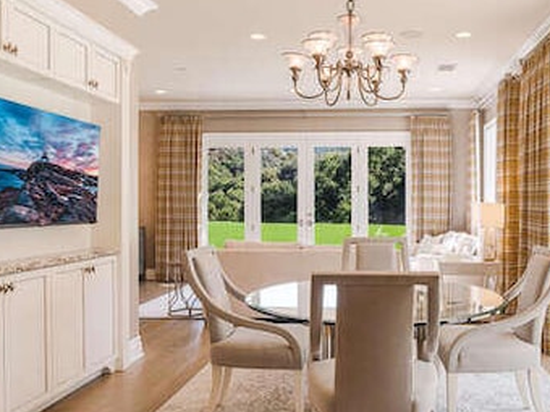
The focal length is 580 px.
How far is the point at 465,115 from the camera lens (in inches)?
334

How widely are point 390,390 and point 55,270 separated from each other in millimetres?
2202

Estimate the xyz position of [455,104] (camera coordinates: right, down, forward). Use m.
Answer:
(2.70, -1.53, 8.41)

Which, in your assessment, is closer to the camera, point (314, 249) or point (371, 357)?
point (371, 357)

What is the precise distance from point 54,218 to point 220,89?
191 inches

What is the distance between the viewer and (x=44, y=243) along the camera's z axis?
13.1 ft

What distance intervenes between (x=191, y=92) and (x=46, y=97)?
4713mm

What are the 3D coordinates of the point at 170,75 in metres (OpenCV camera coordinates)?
(-1.24, -1.61, 7.45)

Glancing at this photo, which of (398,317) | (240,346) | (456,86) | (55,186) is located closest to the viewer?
(398,317)

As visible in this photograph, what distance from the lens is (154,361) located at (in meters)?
4.66

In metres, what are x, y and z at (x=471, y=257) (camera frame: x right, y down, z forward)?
(2.25, 0.59, 6.42)

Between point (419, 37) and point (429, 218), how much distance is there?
3737 millimetres

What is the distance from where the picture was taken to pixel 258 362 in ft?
10.3

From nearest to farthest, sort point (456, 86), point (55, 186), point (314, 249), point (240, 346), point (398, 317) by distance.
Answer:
point (398, 317), point (240, 346), point (55, 186), point (314, 249), point (456, 86)

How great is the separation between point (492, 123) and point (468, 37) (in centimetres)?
244

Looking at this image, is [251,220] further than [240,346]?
Yes

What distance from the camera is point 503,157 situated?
18.7ft

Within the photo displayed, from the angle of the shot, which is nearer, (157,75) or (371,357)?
(371,357)

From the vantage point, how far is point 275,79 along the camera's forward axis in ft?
24.6

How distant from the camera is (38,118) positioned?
359 centimetres

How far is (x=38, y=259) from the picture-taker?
3790 mm

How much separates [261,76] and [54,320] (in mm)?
4512

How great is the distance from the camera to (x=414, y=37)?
530 centimetres
